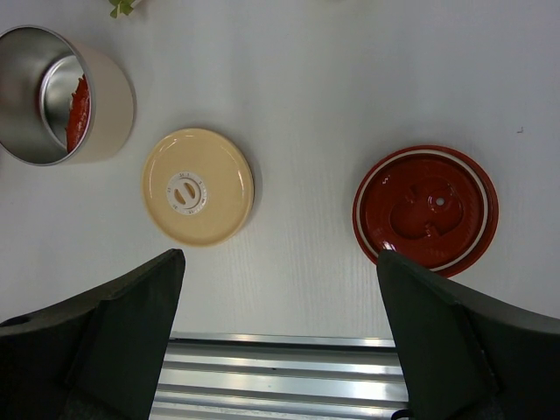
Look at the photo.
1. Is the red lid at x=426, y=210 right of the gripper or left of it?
Right.
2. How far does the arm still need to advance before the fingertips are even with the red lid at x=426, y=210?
Roughly 4.4 in.
